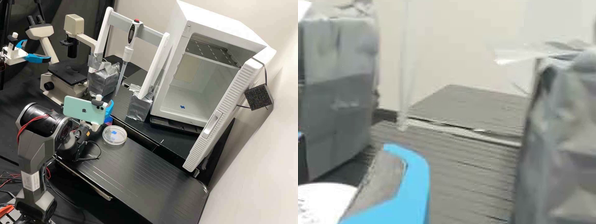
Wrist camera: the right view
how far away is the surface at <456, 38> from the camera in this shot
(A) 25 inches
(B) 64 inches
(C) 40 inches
C
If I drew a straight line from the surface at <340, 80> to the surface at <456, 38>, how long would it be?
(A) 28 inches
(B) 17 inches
A
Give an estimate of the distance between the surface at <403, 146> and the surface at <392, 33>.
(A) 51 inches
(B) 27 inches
B
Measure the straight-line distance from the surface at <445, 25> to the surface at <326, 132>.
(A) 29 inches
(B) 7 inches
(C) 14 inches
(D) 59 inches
A
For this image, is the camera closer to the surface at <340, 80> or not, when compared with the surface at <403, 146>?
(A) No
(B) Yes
B
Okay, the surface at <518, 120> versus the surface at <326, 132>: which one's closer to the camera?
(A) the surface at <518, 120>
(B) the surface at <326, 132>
B
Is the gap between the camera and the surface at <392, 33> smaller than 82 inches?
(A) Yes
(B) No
A
